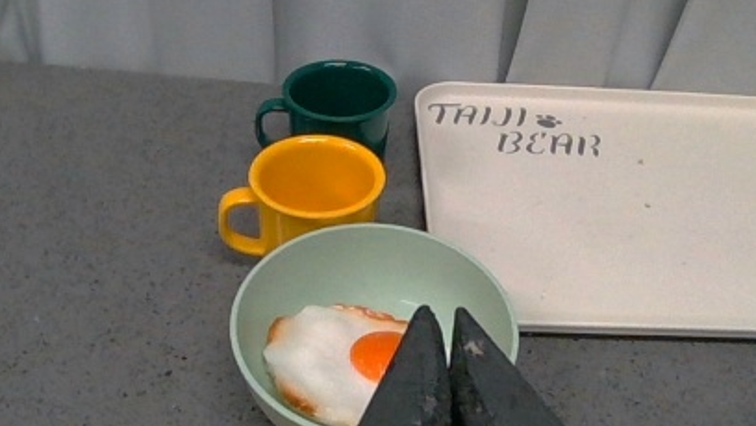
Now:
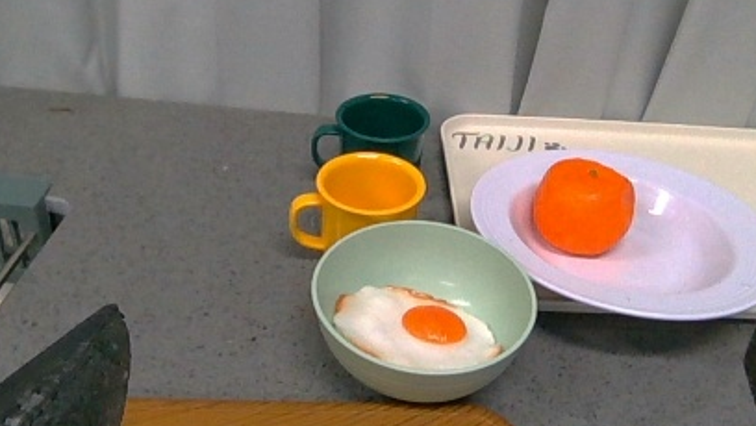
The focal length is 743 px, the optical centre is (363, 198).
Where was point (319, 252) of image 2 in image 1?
[254, 261]
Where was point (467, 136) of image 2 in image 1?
[447, 107]
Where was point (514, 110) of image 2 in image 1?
[501, 77]
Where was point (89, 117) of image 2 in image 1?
[5, 89]
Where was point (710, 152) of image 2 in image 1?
[730, 126]
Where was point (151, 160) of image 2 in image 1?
[70, 141]
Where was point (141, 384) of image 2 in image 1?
out of view
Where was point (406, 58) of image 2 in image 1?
[374, 16]
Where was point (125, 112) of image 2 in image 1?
[48, 82]
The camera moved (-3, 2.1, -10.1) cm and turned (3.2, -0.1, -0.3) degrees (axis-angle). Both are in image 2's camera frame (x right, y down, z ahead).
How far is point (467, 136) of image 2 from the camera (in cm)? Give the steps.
In image 1: (447, 107)
Lens distortion: small
With the camera's turn undone = (447, 107) rotated by (-3.2, 0.1, 0.3) degrees = (448, 149)
Disparity in x = 448 − 467 = -19 px
Pixels from centre = 448 − 363 = 85 px
Depth = (focal length × move right − pixels from centre × move ahead) ÷ disparity = (743 × (-3) − 85 × (-10.1)) ÷ (-19) = (-2229 − (-858.5)) ÷ (-19) = -1370.5 ÷ (-19) = 72.1 cm
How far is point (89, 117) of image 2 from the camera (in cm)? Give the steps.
In image 1: (5, 89)
Lens distortion: small
With the camera's turn undone = (5, 89) rotated by (-3.2, 0.1, 0.3) degrees = (9, 129)
Disparity in x = 9 − 89 = -80 px
Pixels from centre = 9 − 363 = -354 px
Depth = (focal length × move right − pixels from centre × move ahead) ÷ disparity = (743 × (-3) − (-354) × (-10.1)) ÷ (-80) = (-2229 − 3575.4) ÷ (-80) = -5804.4 ÷ (-80) = 72.6 cm
